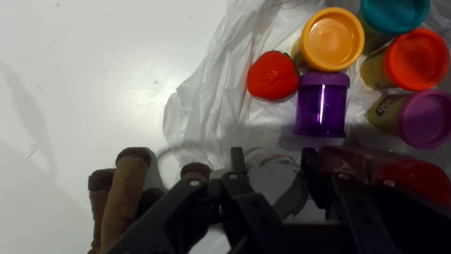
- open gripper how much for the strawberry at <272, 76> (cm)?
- 4.5 centimetres
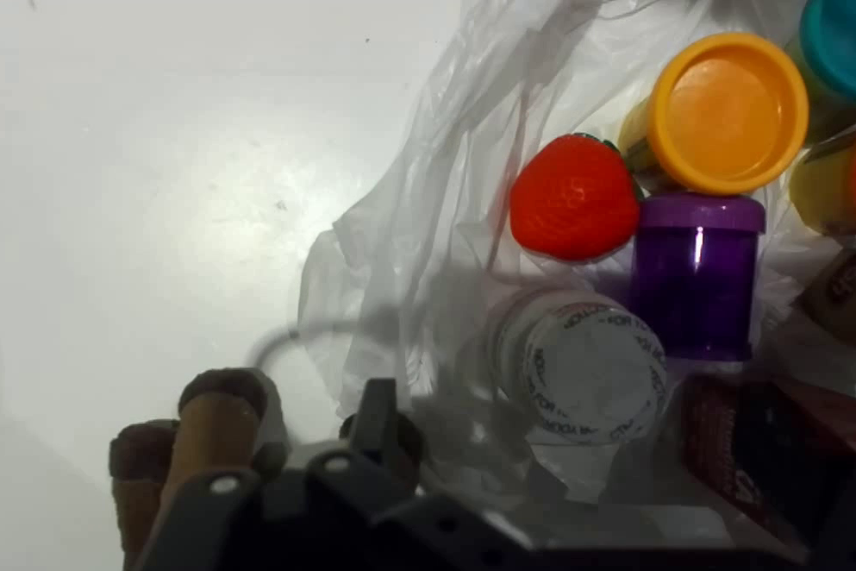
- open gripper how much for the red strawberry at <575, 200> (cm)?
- 4.5 centimetres
